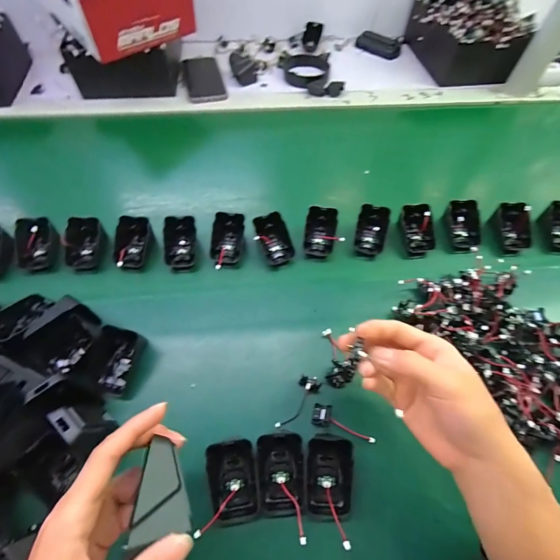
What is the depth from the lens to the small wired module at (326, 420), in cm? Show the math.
Edges: (311, 417), (375, 438)
Physical size across the line of sight: about 7.1 cm
Apparent size = sqrt((375 - 311)^2 + (438 - 417)^2) = 67 px
Focal length: about 320 px
Depth = focal length * physical size / apparent size = 320 * 7.1 / 67 = 33.9 cm
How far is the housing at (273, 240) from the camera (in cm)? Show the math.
Edges: (263, 215), (282, 266)
Physical size across the line of sight: about 7.5 cm
Apparent size = sqrt((282 - 263)^2 + (266 - 215)^2) = 54 px
Depth = focal length * physical size / apparent size = 320 * 7.5 / 54 = 44.4 cm
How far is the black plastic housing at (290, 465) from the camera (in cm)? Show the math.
Edges: (278, 432), (285, 516)
Physical size across the line of sight: about 8.0 cm
Apparent size = sqrt((285 - 278)^2 + (516 - 432)^2) = 84 px
Depth = focal length * physical size / apparent size = 320 * 8.0 / 84 = 30.5 cm
